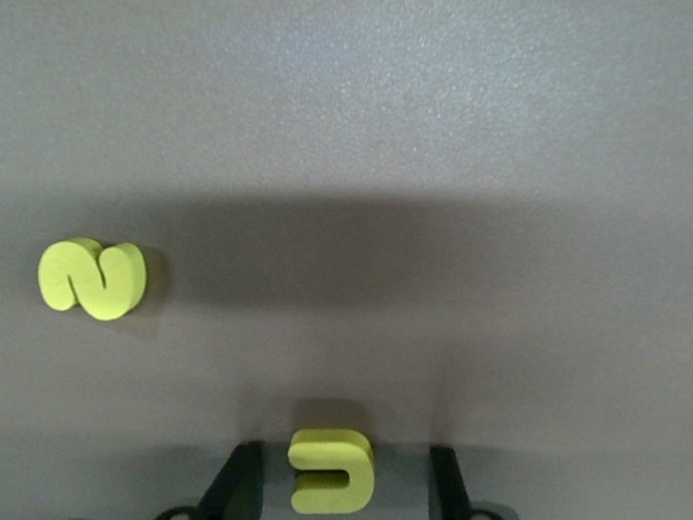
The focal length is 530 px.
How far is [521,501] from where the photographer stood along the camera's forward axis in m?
0.152

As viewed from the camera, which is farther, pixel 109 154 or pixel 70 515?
pixel 70 515

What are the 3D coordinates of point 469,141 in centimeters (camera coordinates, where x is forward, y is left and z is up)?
(13.5, -3.2, 3.0)

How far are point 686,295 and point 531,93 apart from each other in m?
0.070

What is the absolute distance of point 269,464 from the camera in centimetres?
15.6

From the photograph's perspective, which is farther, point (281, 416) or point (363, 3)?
point (281, 416)

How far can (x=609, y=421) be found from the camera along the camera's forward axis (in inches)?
5.75

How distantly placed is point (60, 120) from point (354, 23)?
7.9cm

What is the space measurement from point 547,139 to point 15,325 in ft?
0.506

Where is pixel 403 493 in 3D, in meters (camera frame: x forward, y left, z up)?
(0.155, -0.017, -0.070)

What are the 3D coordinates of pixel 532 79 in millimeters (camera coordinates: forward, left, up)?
(132, -47, 45)

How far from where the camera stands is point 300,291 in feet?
0.479

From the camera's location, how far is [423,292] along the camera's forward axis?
5.65 inches

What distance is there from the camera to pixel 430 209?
0.457 ft

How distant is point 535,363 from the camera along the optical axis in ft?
0.474

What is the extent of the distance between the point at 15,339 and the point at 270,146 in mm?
92

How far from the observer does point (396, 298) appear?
0.473 ft

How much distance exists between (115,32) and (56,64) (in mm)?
17

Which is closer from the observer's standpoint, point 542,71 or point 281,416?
point 542,71

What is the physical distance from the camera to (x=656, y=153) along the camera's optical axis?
5.21 inches

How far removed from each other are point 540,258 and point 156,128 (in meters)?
0.107
